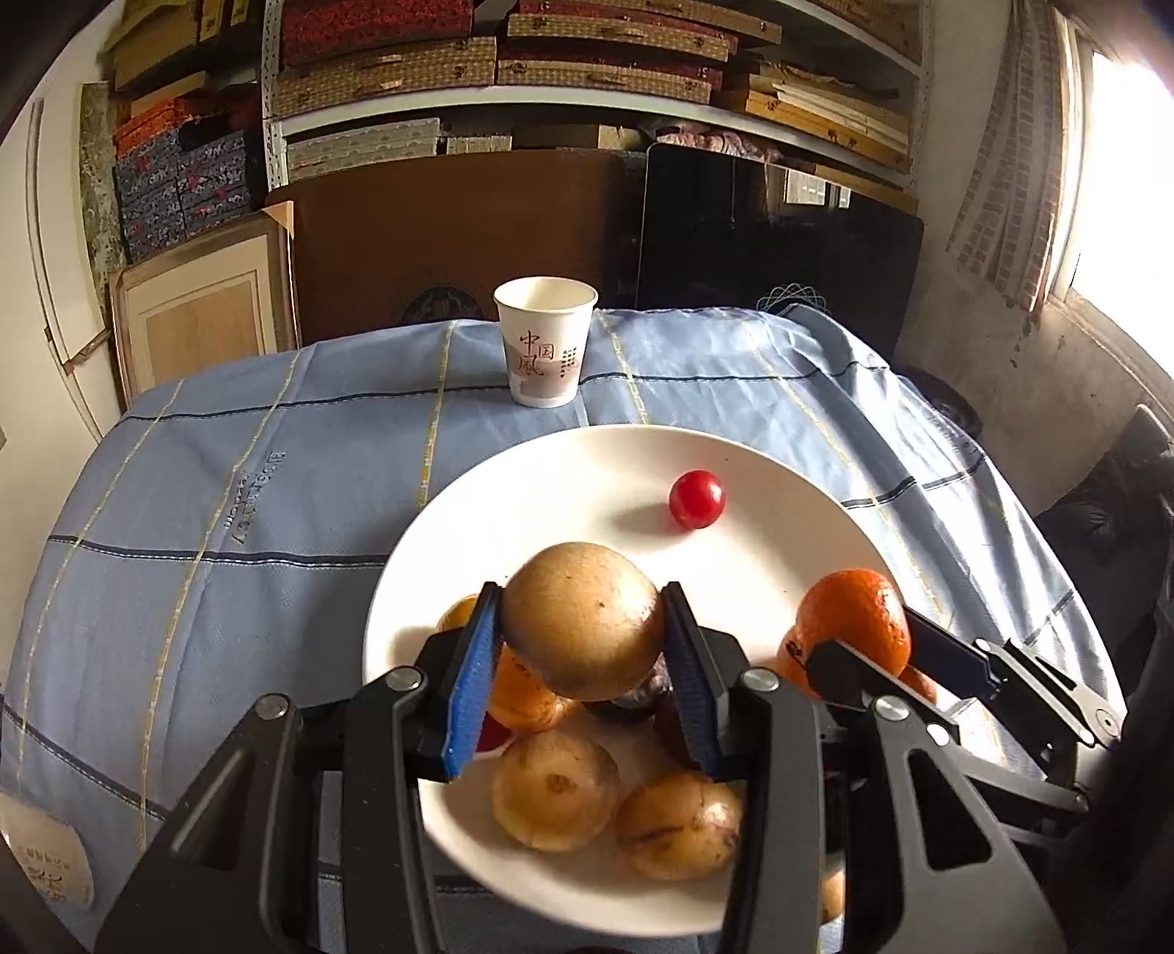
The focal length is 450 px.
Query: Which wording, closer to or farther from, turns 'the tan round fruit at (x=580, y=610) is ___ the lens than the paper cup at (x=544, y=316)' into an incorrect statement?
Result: farther from
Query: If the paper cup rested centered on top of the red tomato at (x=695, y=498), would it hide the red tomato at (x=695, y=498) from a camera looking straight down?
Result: yes
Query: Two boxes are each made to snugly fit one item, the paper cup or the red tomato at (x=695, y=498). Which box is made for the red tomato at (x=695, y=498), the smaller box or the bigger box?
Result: the smaller box
